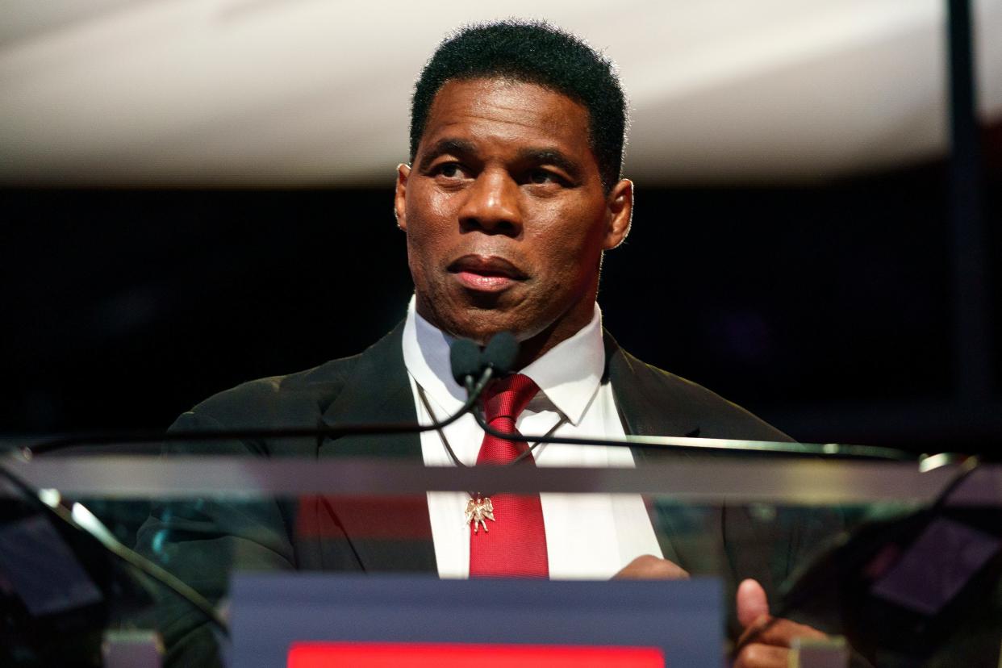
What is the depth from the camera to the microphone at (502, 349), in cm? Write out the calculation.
Opposite edges: (469, 340), (878, 460)
Actual span parallel to the image plane: about 27.3 cm
Apparent span = sqrt((878 - 469)^2 + (460 - 340)^2) = 426 px
Focal length: about 7490 px
Distance from the camera = focal length * actual span / apparent span = 7490 * 27.3 / 426 = 480.0 cm
